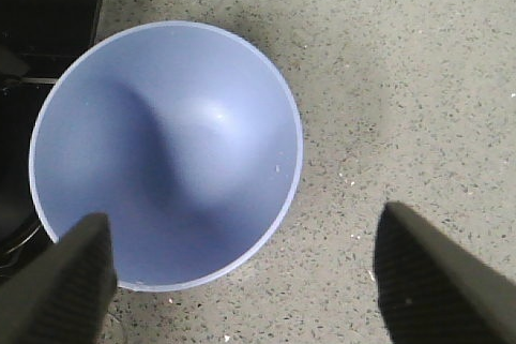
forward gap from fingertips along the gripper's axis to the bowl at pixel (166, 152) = 21.4 cm
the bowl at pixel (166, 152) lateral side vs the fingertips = left
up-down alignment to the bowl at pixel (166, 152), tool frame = 8.1 cm down
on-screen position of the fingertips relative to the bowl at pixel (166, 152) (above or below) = below
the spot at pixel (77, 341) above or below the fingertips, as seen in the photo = below
